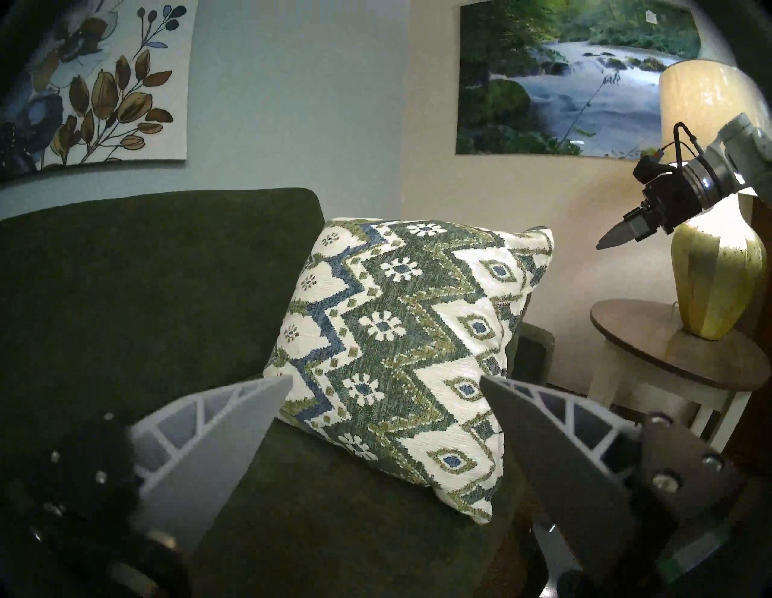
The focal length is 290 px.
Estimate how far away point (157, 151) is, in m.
0.734
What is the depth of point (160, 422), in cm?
6.5
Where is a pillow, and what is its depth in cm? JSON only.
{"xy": [406, 310], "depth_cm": 38.1}
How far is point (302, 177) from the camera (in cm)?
118.3
